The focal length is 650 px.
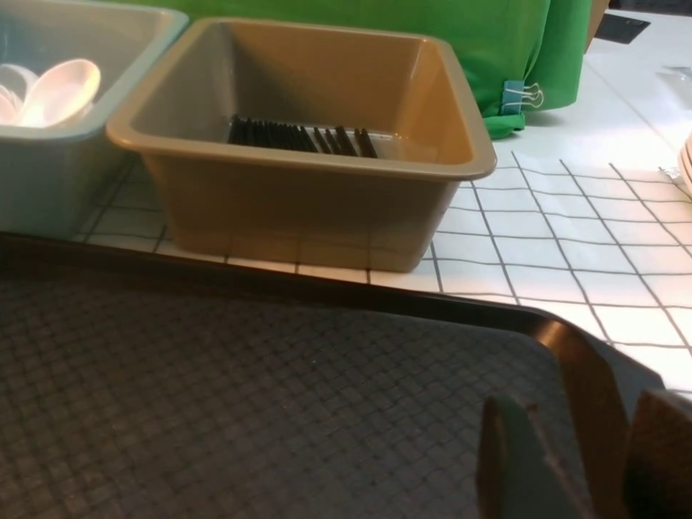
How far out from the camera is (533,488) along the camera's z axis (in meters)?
0.09

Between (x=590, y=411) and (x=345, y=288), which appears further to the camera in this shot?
(x=345, y=288)

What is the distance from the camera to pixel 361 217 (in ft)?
1.34

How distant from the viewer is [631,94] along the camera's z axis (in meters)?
0.83

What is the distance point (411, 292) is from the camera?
0.42m

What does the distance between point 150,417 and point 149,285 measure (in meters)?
0.12

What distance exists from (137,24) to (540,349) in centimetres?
46.1

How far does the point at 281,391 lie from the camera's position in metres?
0.35

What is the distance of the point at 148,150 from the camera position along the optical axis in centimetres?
37.1

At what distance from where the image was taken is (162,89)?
44.8 cm

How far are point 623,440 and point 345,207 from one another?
19.9 centimetres

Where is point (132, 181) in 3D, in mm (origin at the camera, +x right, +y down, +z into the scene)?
(-175, -64, 537)

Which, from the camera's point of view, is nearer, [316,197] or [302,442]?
[302,442]

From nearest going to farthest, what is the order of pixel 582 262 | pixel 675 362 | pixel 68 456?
pixel 68 456
pixel 675 362
pixel 582 262

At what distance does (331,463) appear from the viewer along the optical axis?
30.8cm

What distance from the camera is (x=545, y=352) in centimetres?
39.1

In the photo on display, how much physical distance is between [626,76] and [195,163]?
2.376 feet

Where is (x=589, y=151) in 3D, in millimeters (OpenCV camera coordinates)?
(245, -108, 663)

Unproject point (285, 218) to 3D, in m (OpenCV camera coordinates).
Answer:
(-0.039, -0.026, 0.413)

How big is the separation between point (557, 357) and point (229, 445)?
198 mm

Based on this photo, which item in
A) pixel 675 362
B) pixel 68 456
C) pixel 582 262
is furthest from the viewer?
pixel 582 262

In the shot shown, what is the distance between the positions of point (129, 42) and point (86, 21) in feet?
0.14

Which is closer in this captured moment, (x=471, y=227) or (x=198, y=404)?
(x=198, y=404)
